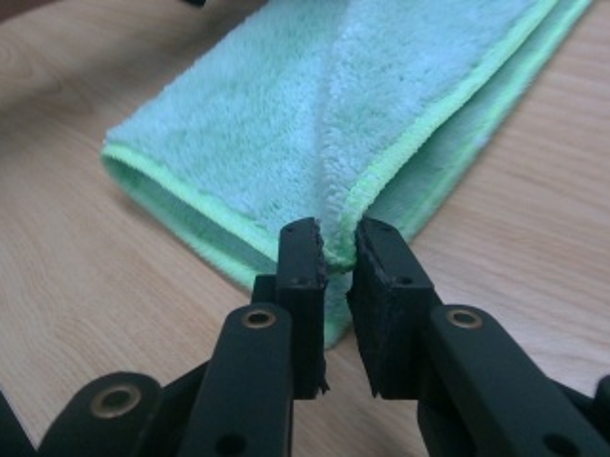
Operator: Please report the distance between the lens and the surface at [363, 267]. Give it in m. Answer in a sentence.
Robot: The z-distance from the camera to the surface at [363, 267] is 0.089 m.
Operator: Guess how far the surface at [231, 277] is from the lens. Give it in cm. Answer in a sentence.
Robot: The range from the camera to the surface at [231, 277] is 12.7 cm.
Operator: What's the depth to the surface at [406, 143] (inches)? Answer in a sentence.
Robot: From the lens, the surface at [406, 143] is about 4.7 in away.
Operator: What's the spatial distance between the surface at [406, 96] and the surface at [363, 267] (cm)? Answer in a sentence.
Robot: The surface at [406, 96] and the surface at [363, 267] are 8.5 cm apart.
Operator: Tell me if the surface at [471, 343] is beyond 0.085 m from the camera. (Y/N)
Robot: N.
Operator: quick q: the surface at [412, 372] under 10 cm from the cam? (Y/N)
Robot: Y.
